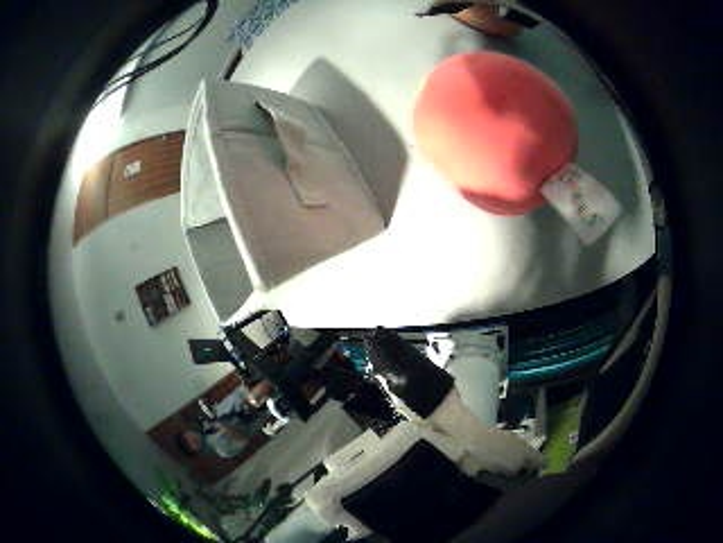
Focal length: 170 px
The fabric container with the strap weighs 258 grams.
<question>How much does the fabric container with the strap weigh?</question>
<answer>It weighs 258 grams.</answer>
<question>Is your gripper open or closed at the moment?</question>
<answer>I can't tell, because my gripper's jaws aren't clearly visible in this view.</answer>
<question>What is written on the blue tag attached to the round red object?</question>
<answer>The tag on the red object is white, not blue, and its writing is too blurry to read.</answer>
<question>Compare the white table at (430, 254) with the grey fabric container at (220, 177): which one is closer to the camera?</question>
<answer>It's the grey fabric container.</answer>
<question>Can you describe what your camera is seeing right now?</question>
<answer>Through a round fisheye view, I see a white surface holding a pale grey fabric container with a strap and a rounded red object with a white tag. Beyond it is a cluttered room with dark equipment, a wall with a dark picture-like panel, and some greenery near the lower edge.</answer>
